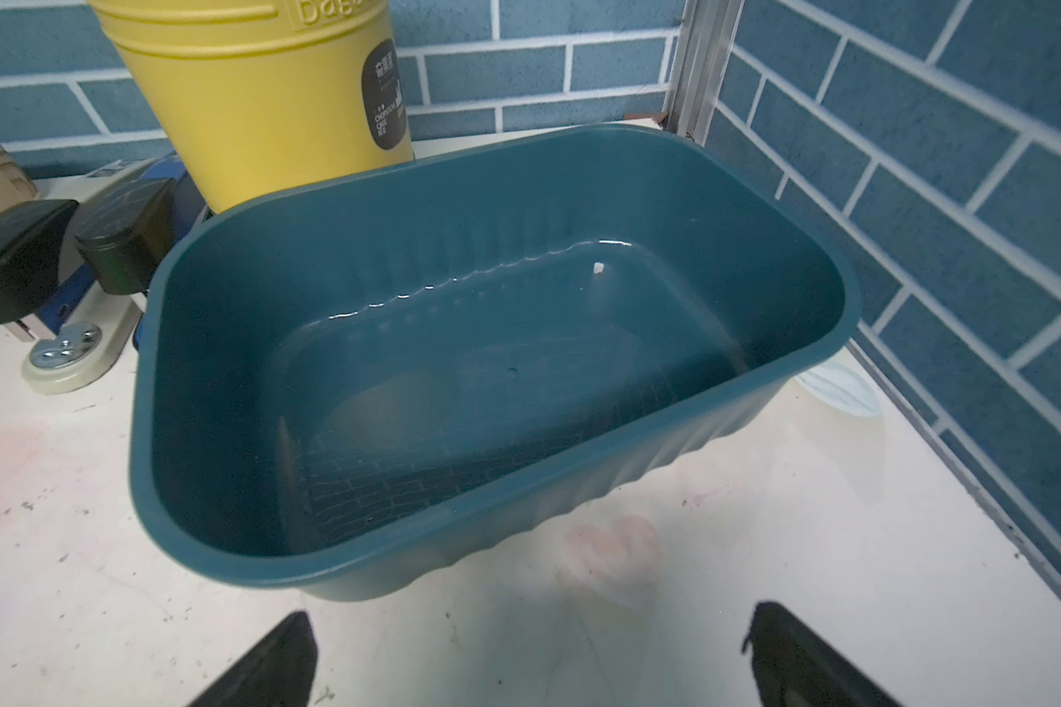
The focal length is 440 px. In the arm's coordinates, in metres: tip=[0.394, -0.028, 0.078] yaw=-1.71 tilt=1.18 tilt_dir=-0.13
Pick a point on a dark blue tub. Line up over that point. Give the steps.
Dark blue tub: pixel (497, 372)
Where the gripper would land: (525, 681)
Offset right in the image ≈ -0.014 m
Offset up in the image ≈ 0.120 m
Image right, in the arm's axes = (cos(yaw), sin(yaw)) = (cos(-1.71), sin(-1.71)) = (-0.139, -0.990)
Image up, in the arm's axes = (-sin(yaw), cos(yaw)) = (0.990, -0.139)
Move = offset right * image right + offset up * image up = -0.014 * (-0.139, -0.990) + 0.120 * (0.990, -0.139) = (0.121, -0.003) m
Target = tip + move = (0.394, -0.028) + (0.121, -0.003) = (0.515, -0.031) m
Length of the move = sqrt(0.121^2 + (-0.003)^2) = 0.121 m
Already lined up (within 0.02 m)? 0.121 >= 0.02, so no
